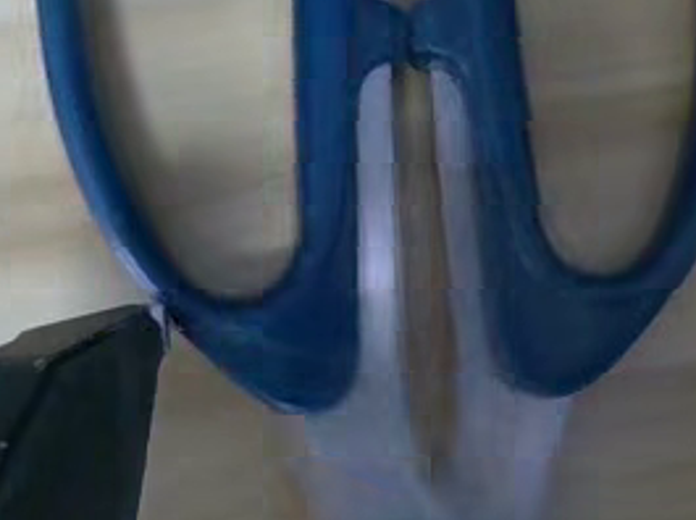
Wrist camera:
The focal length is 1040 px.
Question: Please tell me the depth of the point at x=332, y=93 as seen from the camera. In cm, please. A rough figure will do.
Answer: I'd say 12 cm.

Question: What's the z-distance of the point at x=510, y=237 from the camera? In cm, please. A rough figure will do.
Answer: I'd estimate 11 cm.

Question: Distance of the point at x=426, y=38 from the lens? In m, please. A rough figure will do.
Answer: 0.12 m or so.

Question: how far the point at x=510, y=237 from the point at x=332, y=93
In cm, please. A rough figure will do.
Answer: Best guess: 3 cm.

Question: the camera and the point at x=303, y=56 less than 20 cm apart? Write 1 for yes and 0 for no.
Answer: 1

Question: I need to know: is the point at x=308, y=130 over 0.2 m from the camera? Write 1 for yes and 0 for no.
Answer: 0

